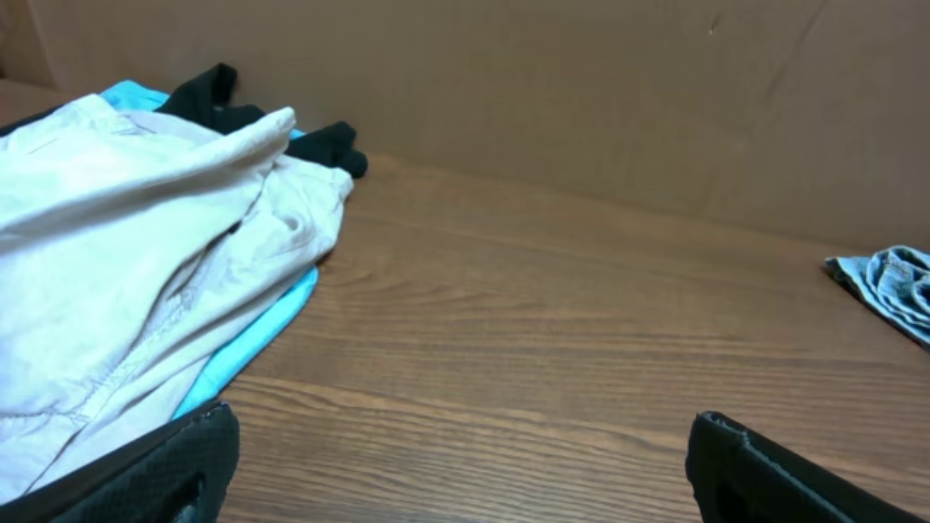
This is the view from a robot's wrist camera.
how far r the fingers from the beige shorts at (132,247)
26.8 cm.
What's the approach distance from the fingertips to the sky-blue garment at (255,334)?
17.6 cm.
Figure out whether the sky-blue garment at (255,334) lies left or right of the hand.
Left.
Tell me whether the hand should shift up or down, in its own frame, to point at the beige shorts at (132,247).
Down.
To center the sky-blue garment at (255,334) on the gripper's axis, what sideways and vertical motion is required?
Left by 13.4 cm, down by 10.0 cm.
